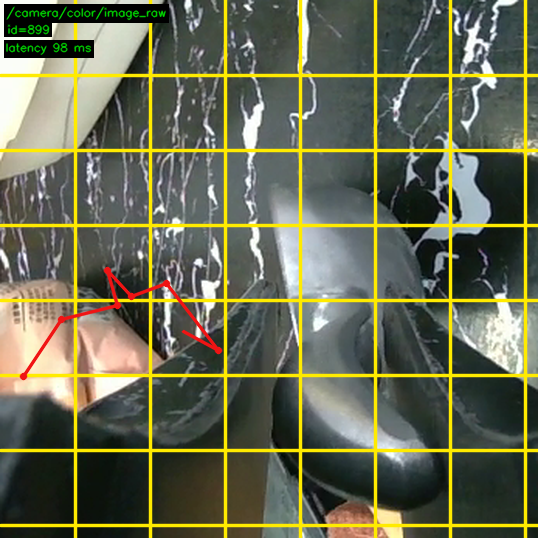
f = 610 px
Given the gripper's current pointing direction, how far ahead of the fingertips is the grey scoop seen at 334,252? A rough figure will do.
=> 2 cm.
